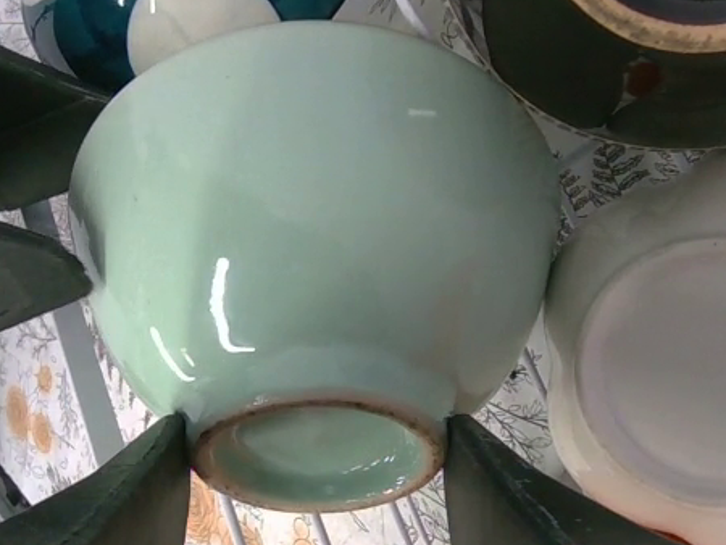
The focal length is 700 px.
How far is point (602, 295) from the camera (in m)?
0.143
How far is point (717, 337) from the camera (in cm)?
12.9
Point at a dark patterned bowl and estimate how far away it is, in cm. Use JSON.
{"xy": [123, 4], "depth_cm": 17.4}
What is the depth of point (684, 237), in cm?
13.2
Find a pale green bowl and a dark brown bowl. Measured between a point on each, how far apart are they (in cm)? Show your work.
Pale green bowl: at (313, 189), depth ≈ 12.1 cm
Dark brown bowl: at (680, 47), depth ≈ 10.4 cm
Offset across the image ≈ 5.8 cm
Depth offset = 12.1 − 10.4 = 1.7 cm
Distance = √(offset across the image² + depth offset²) = √(5.8² + 1.7²) = 6.0 cm
